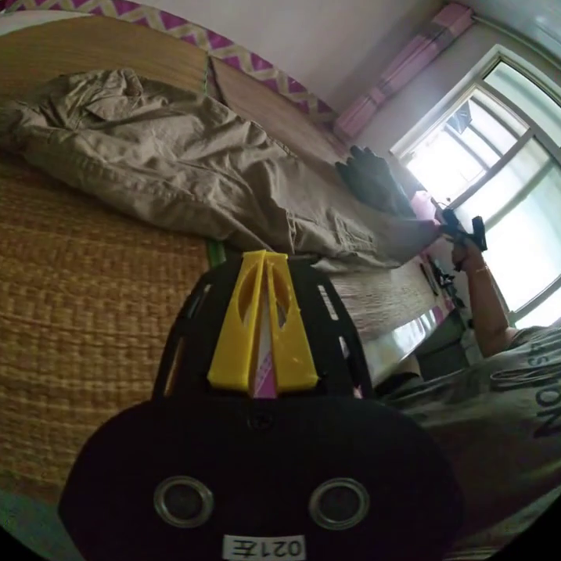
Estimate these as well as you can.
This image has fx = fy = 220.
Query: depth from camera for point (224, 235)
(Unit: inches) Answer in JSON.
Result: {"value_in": 11}
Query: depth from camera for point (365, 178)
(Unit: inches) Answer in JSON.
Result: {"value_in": 34}
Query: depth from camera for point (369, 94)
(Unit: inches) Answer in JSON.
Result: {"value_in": 60}
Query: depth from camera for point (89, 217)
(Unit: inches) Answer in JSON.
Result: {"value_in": 7}
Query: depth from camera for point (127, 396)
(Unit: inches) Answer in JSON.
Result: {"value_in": 6}
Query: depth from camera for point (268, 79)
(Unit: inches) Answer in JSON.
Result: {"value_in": 56}
